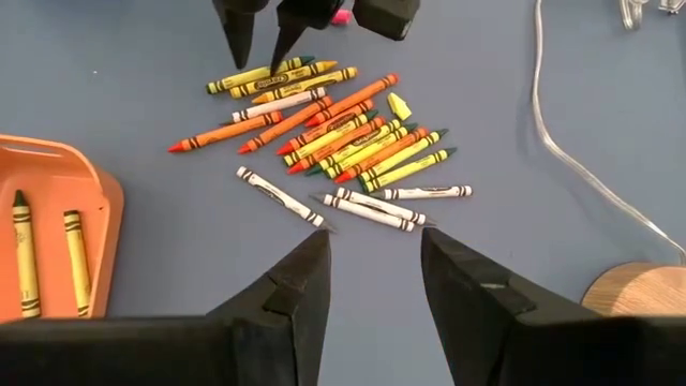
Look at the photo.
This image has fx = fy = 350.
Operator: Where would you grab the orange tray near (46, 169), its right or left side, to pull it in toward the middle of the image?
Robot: right
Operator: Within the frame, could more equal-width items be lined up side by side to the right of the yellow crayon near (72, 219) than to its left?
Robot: yes
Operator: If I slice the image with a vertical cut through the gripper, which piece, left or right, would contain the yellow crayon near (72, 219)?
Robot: left
